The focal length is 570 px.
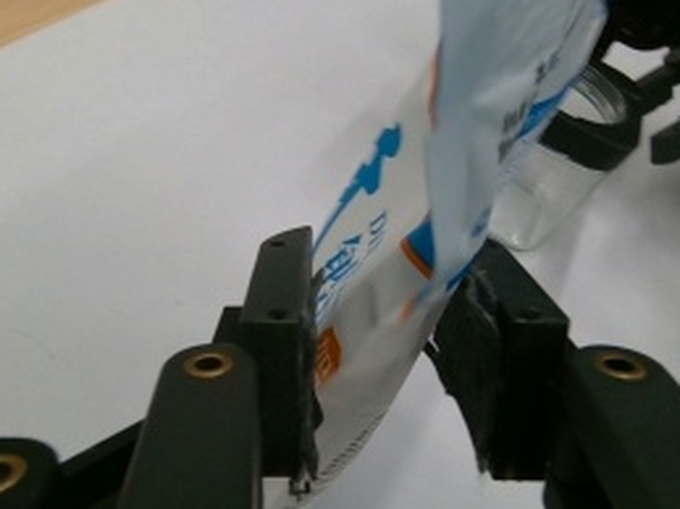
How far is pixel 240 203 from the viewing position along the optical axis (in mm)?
273

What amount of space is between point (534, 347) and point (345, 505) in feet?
0.48

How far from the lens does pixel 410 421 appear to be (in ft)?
0.76

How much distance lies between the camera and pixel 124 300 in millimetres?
223

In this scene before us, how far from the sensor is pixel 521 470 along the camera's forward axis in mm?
85

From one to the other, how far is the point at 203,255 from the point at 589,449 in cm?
20.4

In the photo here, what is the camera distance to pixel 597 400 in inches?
2.61

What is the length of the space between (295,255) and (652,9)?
27.9 cm

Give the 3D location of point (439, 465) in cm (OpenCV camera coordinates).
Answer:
(3.9, 8.3, 22.2)

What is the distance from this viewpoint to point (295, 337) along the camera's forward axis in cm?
7.8

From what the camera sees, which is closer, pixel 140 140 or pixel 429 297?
pixel 429 297

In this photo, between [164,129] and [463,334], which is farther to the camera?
[164,129]

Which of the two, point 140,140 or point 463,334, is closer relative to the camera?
point 463,334

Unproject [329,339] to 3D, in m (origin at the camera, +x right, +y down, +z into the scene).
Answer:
(-0.002, 0.014, 0.094)

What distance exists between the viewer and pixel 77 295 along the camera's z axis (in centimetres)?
21.8

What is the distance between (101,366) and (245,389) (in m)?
0.16

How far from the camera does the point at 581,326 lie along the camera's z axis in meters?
0.29

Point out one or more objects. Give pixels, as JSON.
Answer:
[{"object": "blue-and-white pouch", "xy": [473, 150]}]
